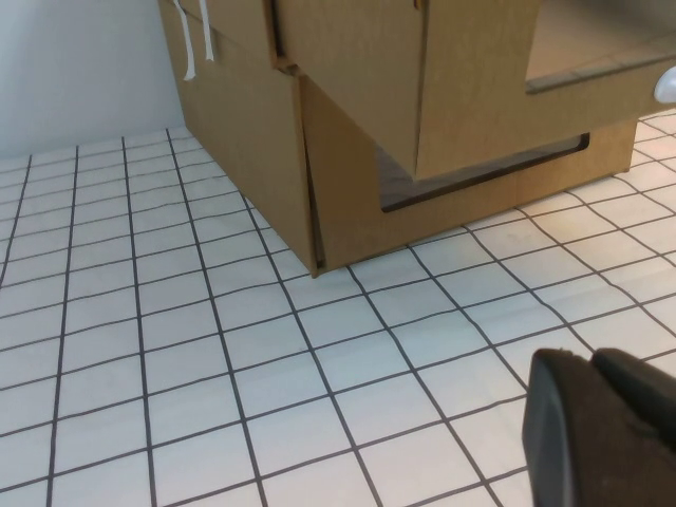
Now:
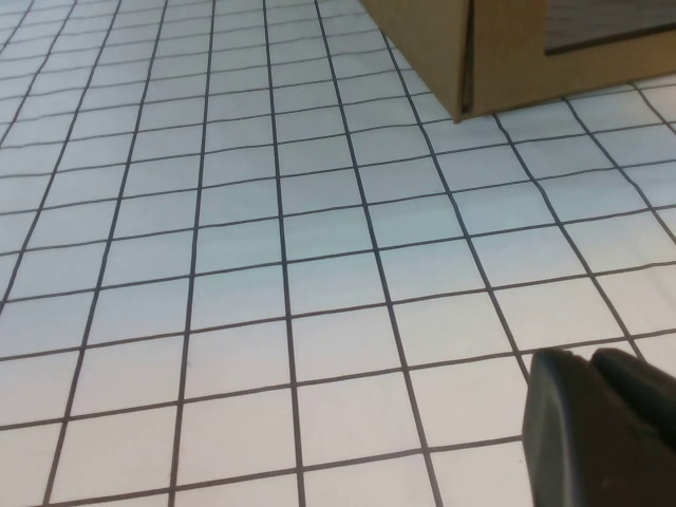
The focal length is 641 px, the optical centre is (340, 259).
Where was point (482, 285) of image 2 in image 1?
[347, 445]
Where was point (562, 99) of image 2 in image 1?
[406, 247]
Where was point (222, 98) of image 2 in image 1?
[83, 273]
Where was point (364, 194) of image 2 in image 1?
[230, 361]
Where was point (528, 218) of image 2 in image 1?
[385, 367]
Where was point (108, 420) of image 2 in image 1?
out of view
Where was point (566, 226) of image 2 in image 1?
[420, 372]
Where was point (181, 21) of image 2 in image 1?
[41, 196]
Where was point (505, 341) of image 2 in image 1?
[372, 501]
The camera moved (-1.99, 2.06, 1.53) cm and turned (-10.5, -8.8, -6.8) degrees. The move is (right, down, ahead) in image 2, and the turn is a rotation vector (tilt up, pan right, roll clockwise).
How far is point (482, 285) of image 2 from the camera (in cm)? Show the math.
Same point in image 1: (347, 445)
Lens distortion: small
With the camera's turn undone = (347, 445) rotated by (10.5, 8.8, 6.8) degrees = (430, 329)
Shift in x = 430 - 482 = -52 px
Pixels from centre = 430 - 340 = 90 px
Depth = (focal length * move right - pixels from centre * move ahead) / shift = (641 * (-1.99) - 90 * 1.53) / (-52) = (-1275.59 - 137.7) / (-52) = -1413.29 / (-52) = 27.2 cm
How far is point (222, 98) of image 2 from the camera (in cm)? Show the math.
Same point in image 1: (83, 273)
Lens distortion: small
With the camera's turn undone = (83, 273) rotated by (10.5, 8.8, 6.8) degrees = (195, 133)
Shift in y = 133 - 98 = 35 px
Pixels from centre = 133 - 259 = -126 px
Depth = (focal length * move down - pixels from centre * move ahead) / shift = (641 * 2.06 - (-126) * 1.53) / 35 = (1320.46 - (-192.78)) / 35 = 1513.24 / 35 = 43.2 cm
